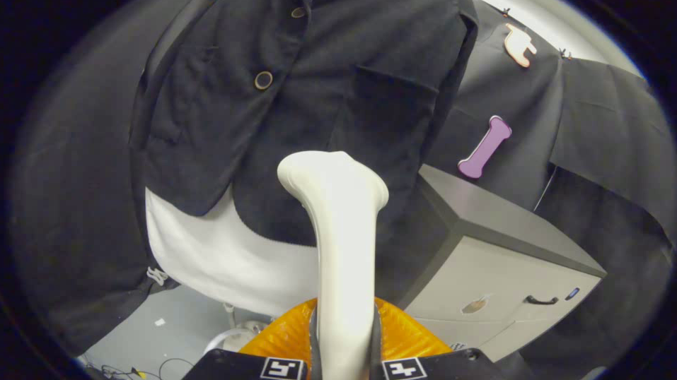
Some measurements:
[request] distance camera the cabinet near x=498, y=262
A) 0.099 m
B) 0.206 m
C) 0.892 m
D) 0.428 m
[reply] B
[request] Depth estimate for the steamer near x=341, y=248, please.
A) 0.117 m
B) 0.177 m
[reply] A
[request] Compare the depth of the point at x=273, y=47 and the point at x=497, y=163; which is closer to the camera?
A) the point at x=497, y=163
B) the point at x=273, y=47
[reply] B
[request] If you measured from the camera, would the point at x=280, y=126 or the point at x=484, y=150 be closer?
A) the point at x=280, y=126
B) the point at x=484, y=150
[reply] A
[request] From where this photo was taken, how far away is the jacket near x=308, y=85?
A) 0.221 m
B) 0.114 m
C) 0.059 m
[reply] A
